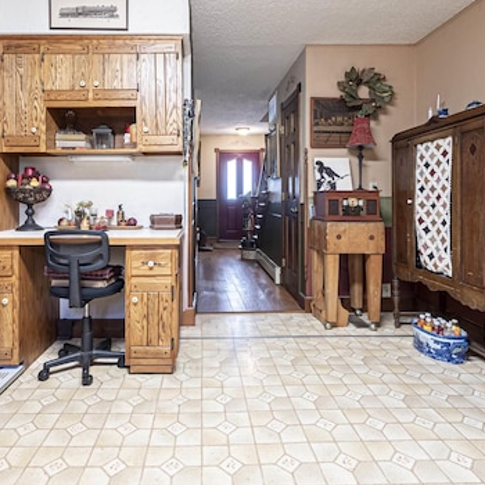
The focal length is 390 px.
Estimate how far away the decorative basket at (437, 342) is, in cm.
263.3
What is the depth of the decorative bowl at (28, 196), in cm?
286.3
